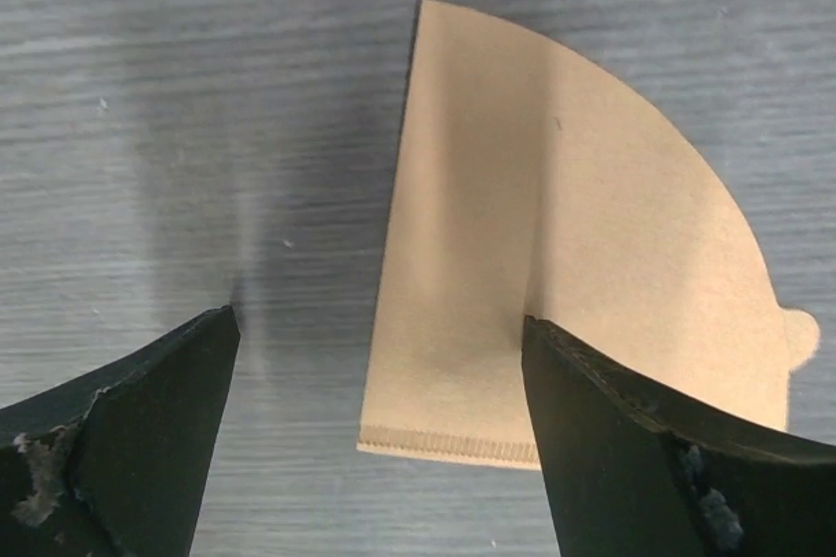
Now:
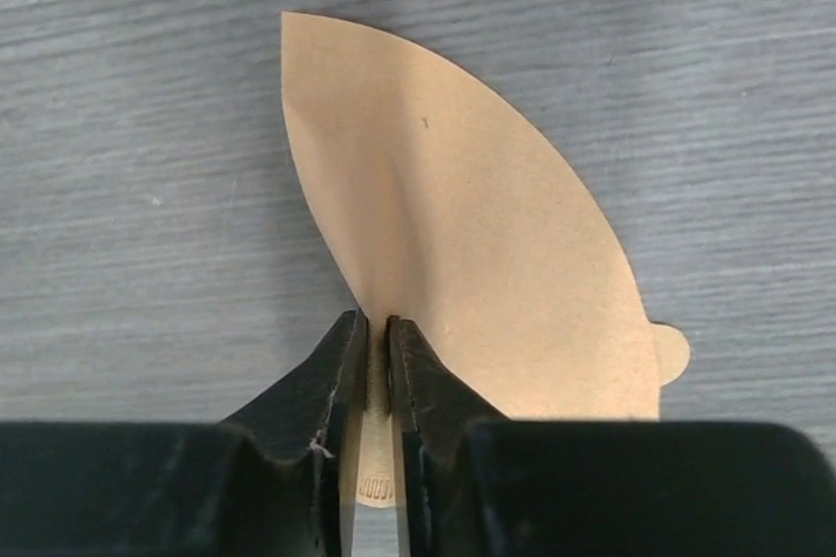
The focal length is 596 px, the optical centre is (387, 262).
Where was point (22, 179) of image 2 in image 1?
[147, 213]
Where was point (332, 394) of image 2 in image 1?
on the gripper
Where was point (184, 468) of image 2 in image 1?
on the gripper
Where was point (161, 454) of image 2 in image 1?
on the gripper
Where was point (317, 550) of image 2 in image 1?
on the gripper
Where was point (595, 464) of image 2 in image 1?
on the gripper
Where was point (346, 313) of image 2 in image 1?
moved
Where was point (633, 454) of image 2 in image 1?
on the gripper
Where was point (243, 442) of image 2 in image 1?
on the gripper
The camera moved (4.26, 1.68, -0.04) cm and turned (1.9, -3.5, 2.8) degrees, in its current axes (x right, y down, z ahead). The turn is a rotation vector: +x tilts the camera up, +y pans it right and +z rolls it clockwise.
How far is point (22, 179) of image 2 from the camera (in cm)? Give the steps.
In image 1: (147, 213)
Lens distortion: small
With the camera's turn undone = (147, 213) rotated by (-1.9, 3.5, -2.8) degrees = (187, 244)
Parallax in x = 187 - 22 = 165 px
Pixels from centre = 187 - 387 = -200 px
Depth = (focal length * move right - pixels from centre * move ahead) / parallax = (596 * 4.26 - (-200) * (-0.04)) / 165 = (2538.96 - 8) / 165 = 2530.96 / 165 = 15.3 cm
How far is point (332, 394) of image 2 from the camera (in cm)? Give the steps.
In image 1: it moves with the camera, so can't triangulate
Estimated depth ≈ 9.3 cm
